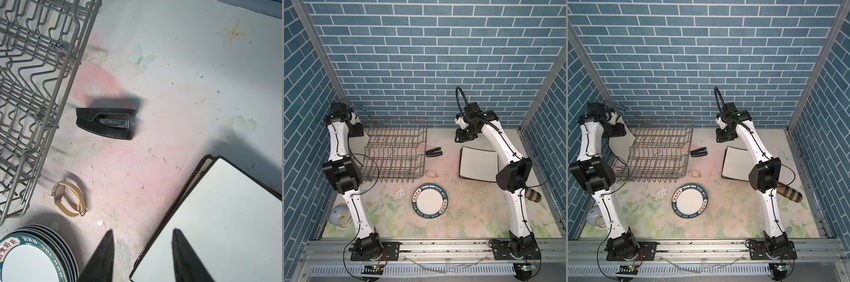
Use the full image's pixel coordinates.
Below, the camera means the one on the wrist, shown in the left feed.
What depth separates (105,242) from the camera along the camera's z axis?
0.269ft

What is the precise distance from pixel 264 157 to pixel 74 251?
0.37 m

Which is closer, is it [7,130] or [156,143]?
[156,143]

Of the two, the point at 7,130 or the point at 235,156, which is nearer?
the point at 235,156

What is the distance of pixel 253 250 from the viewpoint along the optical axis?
0.699 ft

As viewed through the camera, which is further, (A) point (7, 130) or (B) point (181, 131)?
(A) point (7, 130)

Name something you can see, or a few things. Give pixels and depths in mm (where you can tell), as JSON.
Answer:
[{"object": "black stapler", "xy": [107, 123], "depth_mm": 266}, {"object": "beige ring clasp", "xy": [70, 200]}]

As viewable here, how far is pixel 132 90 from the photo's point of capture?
280 mm

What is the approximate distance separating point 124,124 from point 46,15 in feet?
0.86

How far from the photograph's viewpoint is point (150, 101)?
0.900 feet

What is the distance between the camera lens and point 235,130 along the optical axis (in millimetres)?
248

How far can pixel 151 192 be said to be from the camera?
10.76 inches

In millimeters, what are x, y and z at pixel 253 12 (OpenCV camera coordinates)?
(169, -179, 245)

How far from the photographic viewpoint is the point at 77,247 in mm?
301

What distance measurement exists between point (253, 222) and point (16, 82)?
0.48m

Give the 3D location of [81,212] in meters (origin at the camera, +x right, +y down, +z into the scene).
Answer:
(-0.109, 0.122, 0.285)

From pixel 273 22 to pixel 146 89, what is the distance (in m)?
0.20

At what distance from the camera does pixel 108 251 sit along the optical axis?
0.08 m
